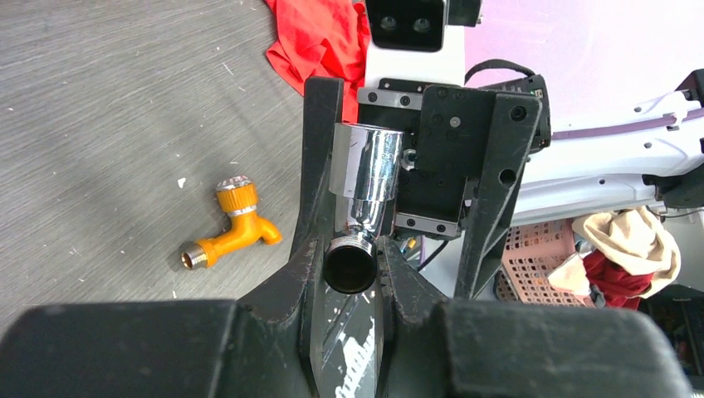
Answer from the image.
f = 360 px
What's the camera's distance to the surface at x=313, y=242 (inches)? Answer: Around 5.1 in.
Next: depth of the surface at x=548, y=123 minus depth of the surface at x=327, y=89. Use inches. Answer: Around 2.0 in.
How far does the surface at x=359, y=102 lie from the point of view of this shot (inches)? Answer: Around 8.6 in.
